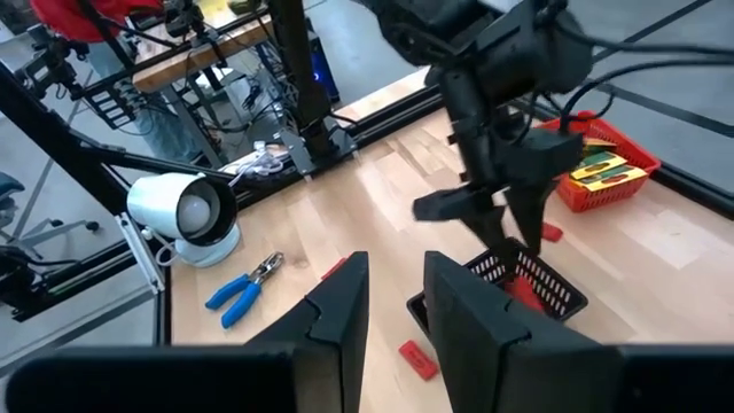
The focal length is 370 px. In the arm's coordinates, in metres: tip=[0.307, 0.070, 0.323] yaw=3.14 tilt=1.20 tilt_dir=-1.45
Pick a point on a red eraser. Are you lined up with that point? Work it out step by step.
Red eraser: at (421, 363)
Where the gripper would land if lowered vertically: below the image
Error right in the image ≈ -0.052 m
Error up in the image ≈ 0.120 m
Image right, in the arm's axes = (cos(yaw), sin(yaw)) = (cos(3.14), sin(3.14)) = (-1.000, 0.002)
Image up, in the arm's axes = (-sin(yaw), cos(yaw)) = (-0.002, -1.000)
Move = error right × image right + error up × image up = -0.052 × (-1.000, 0.002) + 0.120 × (-0.002, -1.000) = (0.052, -0.120) m
Target = tip + move = (0.307, 0.070) + (0.052, -0.120) = (0.359, -0.050) m
Distance to move = √(0.052² + (-0.120)²) = 0.131 m
Lined up (within 0.02 m)? 0.131 ≥ 0.02, so no
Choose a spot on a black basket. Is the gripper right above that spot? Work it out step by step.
Black basket: at (564, 299)
Where the gripper would land if lowered vertically: below the image
Error right in the image ≈ 0.114 m
Error up in the image ≈ 0.154 m
Image right, in the arm's axes = (cos(yaw), sin(yaw)) = (cos(3.14), sin(3.14)) = (-1.000, 0.002)
Image up, in the arm's axes = (-sin(yaw), cos(yaw)) = (-0.002, -1.000)
Move = error right × image right + error up × image up = 0.114 × (-1.000, 0.002) + 0.154 × (-0.002, -1.000) = (-0.114, -0.154) m
Target = tip + move = (0.307, 0.070) + (-0.114, -0.154) = (0.193, -0.084) m
Distance to move = √((-0.114)² + (-0.154)²) = 0.192 m
Lined up (within 0.02 m)? 0.192 ≥ 0.02, so no
